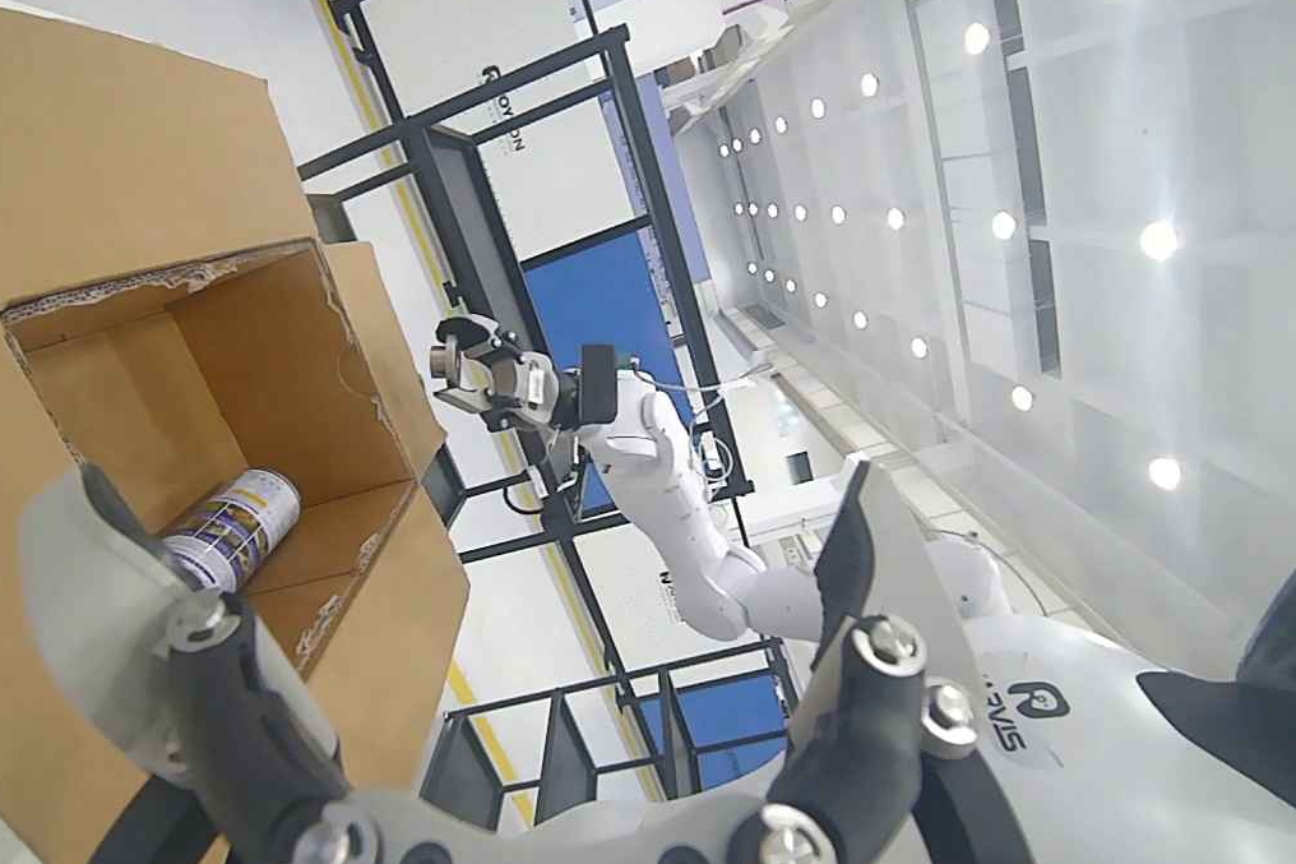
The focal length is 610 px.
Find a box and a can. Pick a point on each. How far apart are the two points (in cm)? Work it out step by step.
Box: pixel (60, 128), depth ~ 26.6 cm
Can: pixel (236, 525), depth ~ 45.8 cm
Offset across the image ~ 20.7 cm
Depth offset = 45.8 - 26.6 = 19.2 cm
Total distance = sqrt(offset across the image**2 + depth offset**2) = sqrt(20.7**2 + 19.2**2) = 28.2 cm
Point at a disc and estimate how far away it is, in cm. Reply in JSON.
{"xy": [444, 357], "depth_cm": 53.8}
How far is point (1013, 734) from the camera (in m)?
0.370
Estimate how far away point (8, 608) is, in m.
0.188
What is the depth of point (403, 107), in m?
2.902
